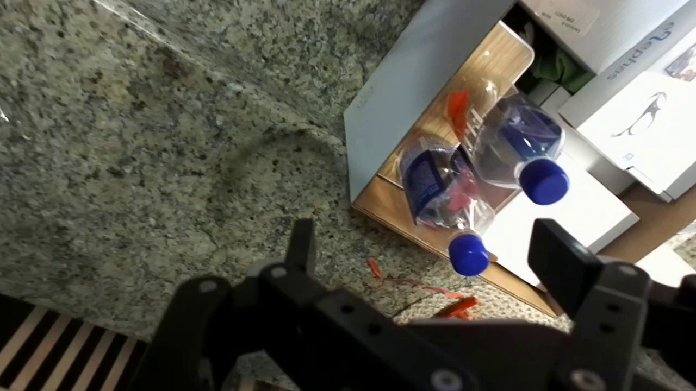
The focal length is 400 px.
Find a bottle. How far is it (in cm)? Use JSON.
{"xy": [450, 208], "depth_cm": 34.4}
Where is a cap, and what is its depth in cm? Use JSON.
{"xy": [470, 259], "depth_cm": 31.2}
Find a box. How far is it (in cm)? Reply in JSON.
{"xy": [598, 27], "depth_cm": 37.0}
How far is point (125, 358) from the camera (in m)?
0.804
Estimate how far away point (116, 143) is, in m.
0.488
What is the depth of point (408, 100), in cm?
38.6
